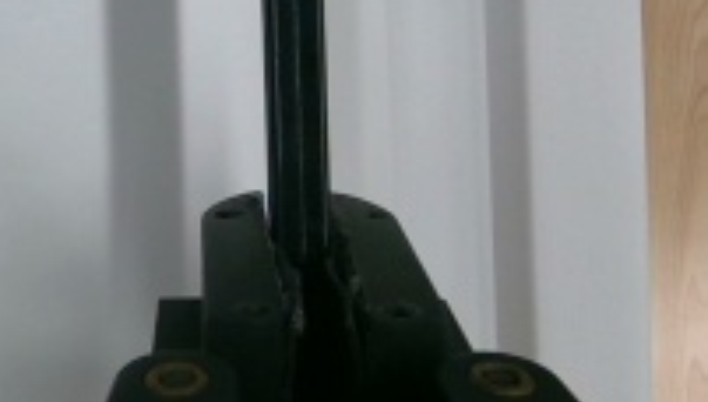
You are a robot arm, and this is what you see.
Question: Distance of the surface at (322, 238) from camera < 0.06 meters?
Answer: no

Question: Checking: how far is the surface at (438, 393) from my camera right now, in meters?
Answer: 0.074 meters

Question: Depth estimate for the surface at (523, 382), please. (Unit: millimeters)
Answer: 75 millimeters

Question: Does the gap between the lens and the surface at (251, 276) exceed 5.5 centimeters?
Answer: yes

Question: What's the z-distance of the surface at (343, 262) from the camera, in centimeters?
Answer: 9.5 centimeters

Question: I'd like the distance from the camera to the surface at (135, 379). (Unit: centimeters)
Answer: 6.9 centimeters

